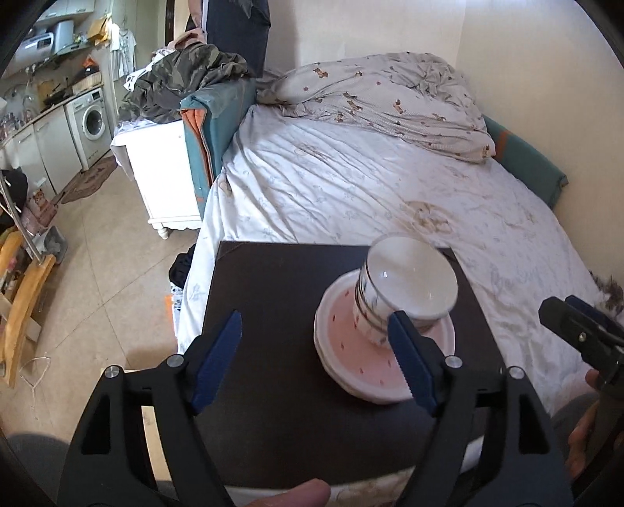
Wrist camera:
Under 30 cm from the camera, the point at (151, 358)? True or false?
false
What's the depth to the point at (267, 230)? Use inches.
roughly 17.7 in
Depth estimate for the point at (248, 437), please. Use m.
roughly 0.209 m
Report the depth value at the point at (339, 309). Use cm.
roughly 31.9 cm
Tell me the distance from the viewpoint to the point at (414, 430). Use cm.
roughly 22.5 cm
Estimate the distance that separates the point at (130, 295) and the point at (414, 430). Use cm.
roughly 105.2 cm
